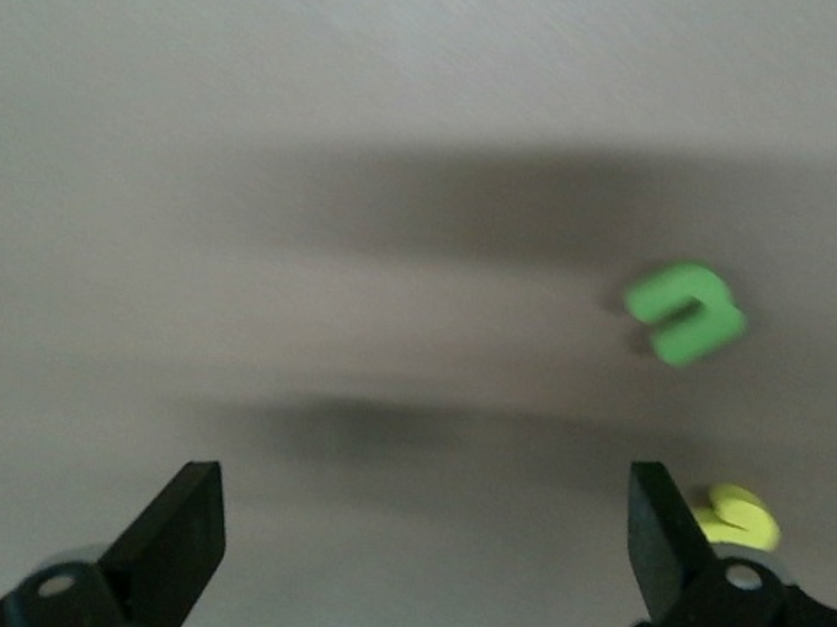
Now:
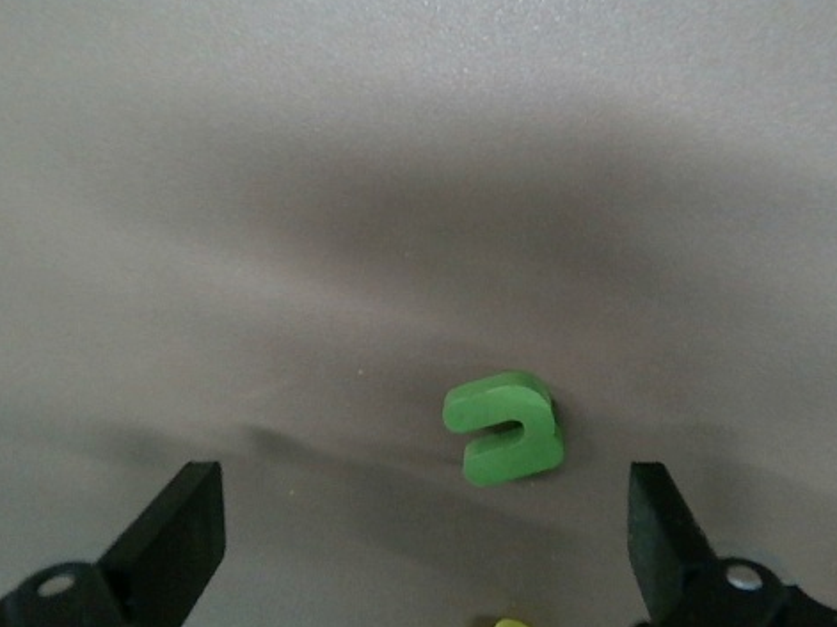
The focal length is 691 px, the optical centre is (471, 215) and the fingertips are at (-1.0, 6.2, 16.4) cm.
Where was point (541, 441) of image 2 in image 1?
[722, 313]
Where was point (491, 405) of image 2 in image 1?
[670, 290]
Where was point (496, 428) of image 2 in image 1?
[679, 311]
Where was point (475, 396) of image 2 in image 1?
[654, 285]
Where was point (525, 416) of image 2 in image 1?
[703, 293]
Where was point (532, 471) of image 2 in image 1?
[721, 341]
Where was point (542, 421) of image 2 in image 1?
[720, 295]
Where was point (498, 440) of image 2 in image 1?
[682, 322]
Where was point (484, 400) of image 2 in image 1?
[663, 286]
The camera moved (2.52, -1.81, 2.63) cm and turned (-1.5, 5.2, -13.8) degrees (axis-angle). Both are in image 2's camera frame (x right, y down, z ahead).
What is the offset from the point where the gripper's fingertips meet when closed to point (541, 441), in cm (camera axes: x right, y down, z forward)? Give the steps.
Same point in image 1: (722, 313)
Lens distortion: small
Without the rotation = (722, 313) rotated by (1.5, -5.2, 13.8) degrees = (626, 340)
Disparity in y = 340 - 441 = -101 px
Pixels from centre = 340 - 215 = 125 px
Depth = (focal length × move down - pixels from centre × move ahead) / disparity = (691 × (-1.81) - 125 × 2.63) / (-101) = (-1250.71 - 328.75) / (-101) = -1579.46 / (-101) = 15.6 cm
Right of the camera = (x - centre x) × depth / focal length = (541 - 471) × 15.6 / 691 = 1.6 cm
Down from the camera = (y - centre y) × depth / focal length = (441 - 215) × 15.6 / 691 = 5.1 cm
Offset = (right, down, depth) - fingertips = (1.6, 5.1, 15.6) - (-1.0, 6.2, 16.4) = (2.6, -1.1, -0.8) cm
If I closed now, would that point be between the fingertips? maybe
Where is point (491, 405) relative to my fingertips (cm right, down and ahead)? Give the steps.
Same point in image 1: (670, 290)
Lens distortion: small
Without the rotation = (670, 290) rotated by (1.5, -5.2, 13.8) degrees = (583, 307)
Disparity in y = 307 - 405 = -98 px
Pixels from centre = 307 - 215 = 92 px
Depth = (focal length × move down - pixels from centre × move ahead) / disparity = (691 × (-1.81) - 92 × 2.63) / (-98) = (-1250.71 - 241.96) / (-98) = -1492.67 / (-98) = 15.2 cm
Right of the camera = (x - centre x) × depth / focal length = (491 - 471) × 15.2 / 691 = 0.4 cm
Down from the camera = (y - centre y) × depth / focal length = (405 - 215) × 15.2 / 691 = 4.2 cm
Offset = (right, down, depth) - fingertips = (0.4, 4.2, 15.2) - (-1.0, 6.2, 16.4) = (1.4, -2.0, -1.2) cm
If I closed now, would that point be between the fingertips? no
